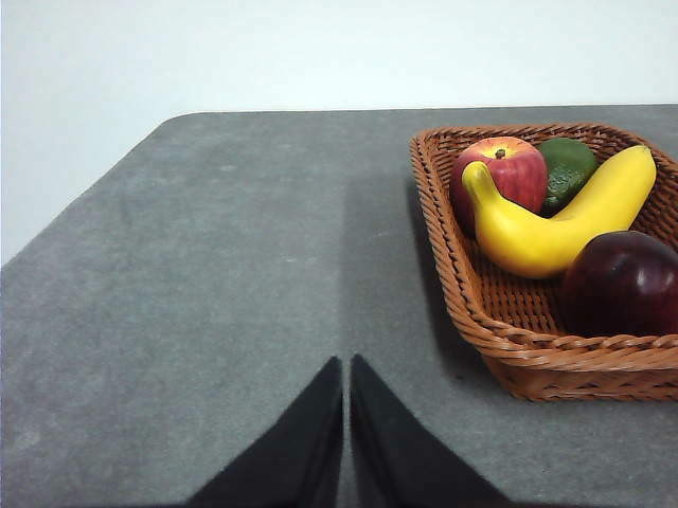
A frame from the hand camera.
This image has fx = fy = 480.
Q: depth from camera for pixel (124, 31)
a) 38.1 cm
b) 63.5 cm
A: b
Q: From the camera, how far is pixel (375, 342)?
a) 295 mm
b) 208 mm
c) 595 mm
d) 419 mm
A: a
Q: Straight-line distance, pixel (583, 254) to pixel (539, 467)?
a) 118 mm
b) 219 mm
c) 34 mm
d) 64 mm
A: a
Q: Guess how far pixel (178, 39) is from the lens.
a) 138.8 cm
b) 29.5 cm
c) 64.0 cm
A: c
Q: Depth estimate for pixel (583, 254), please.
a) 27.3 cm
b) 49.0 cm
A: a
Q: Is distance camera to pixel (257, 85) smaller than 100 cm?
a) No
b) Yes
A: b
